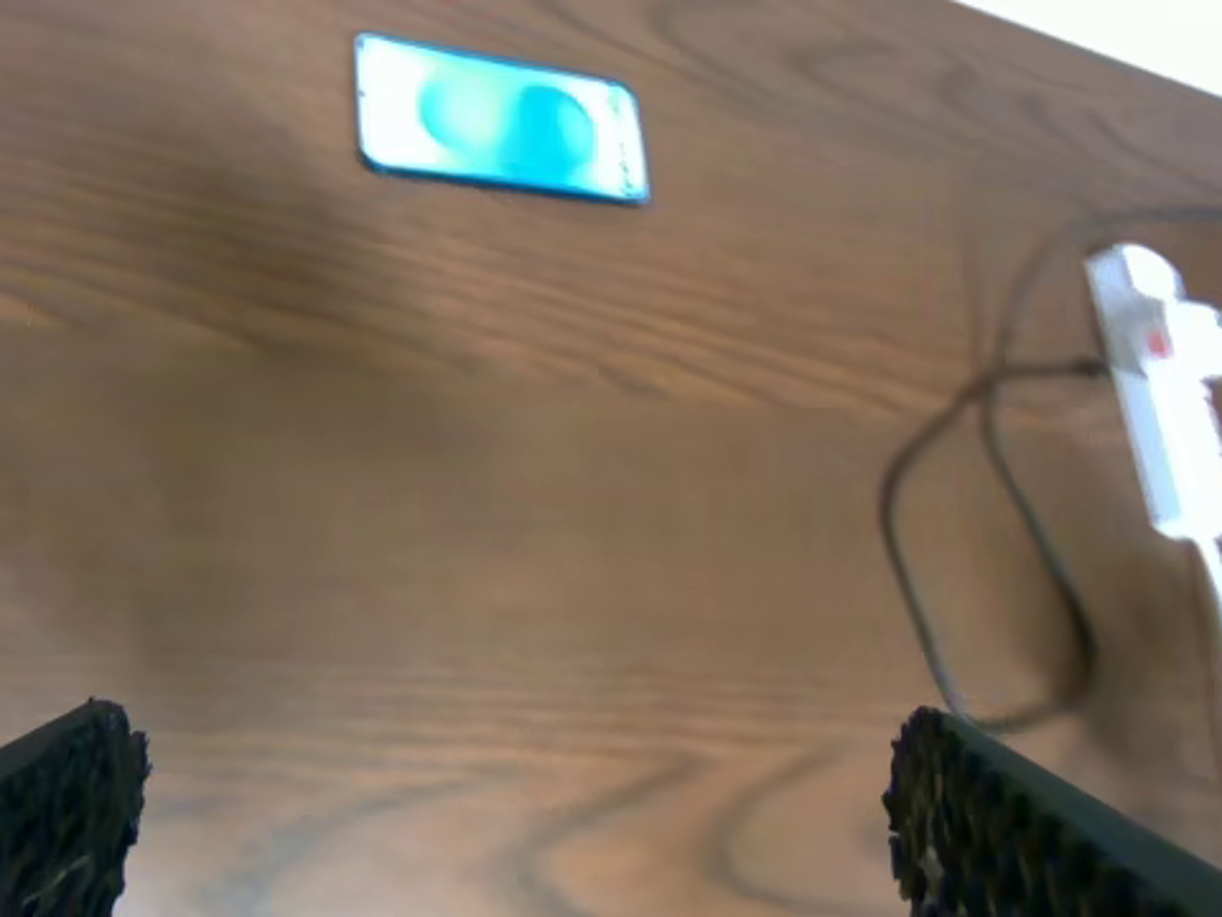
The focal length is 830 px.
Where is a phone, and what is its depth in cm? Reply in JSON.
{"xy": [479, 118], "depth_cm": 41.9}
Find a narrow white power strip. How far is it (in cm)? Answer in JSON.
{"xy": [1174, 347], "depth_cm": 52.4}
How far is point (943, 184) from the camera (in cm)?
55.7
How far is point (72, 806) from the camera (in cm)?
8.2
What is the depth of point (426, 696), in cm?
34.5
